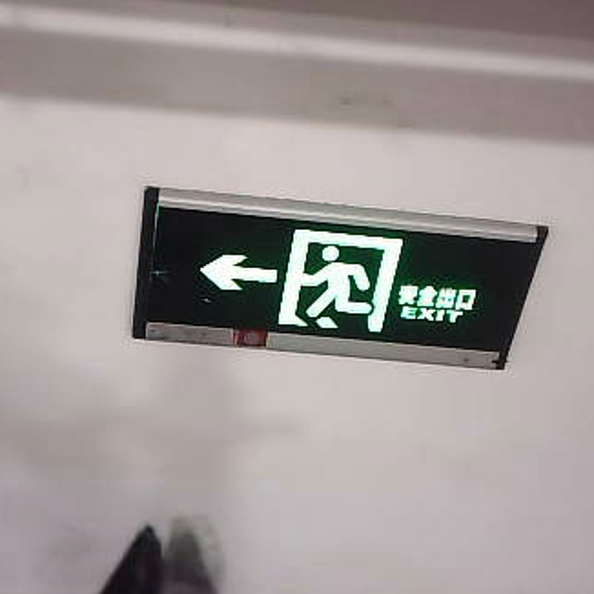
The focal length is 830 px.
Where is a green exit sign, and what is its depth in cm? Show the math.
Position in the image: (235, 268)
Opposite edges: (138, 262), (525, 296)
Size in the image = √((525 - 138)² + (296 - 262)²) = 388 px
Real size ≈ 38.5 cm
Distance from the camera = focal length × real size / size in the image = 830 × 38.5 / 388 = 82.4 cm
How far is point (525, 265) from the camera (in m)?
0.813
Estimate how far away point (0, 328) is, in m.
0.821
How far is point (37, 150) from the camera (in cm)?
73.2
